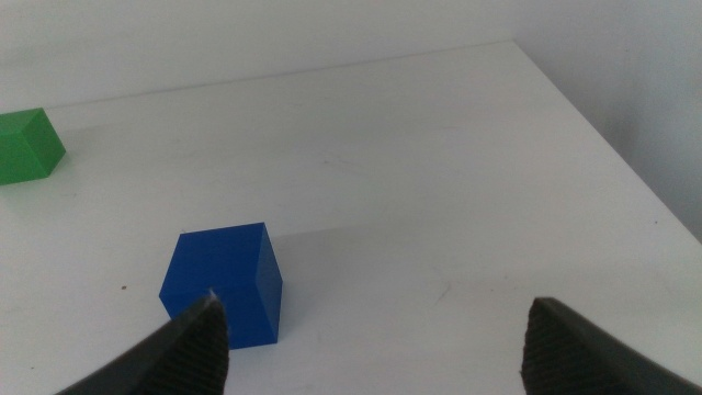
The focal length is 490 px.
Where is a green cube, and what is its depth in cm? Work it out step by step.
Position in the image: (27, 145)
Endpoints: (24, 110), (34, 179)
Span in pixels = sqrt((34 - 24)^2 + (179 - 110)^2) = 70 px
Actual span ≈ 7.1 cm
Distance = focal length * actual span / span in pixels = 490 * 7.1 / 70 = 49.7 cm
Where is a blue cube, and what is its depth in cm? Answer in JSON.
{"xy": [225, 284], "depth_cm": 24.8}
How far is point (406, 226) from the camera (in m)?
0.345
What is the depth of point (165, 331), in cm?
9.5
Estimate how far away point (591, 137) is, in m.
0.404
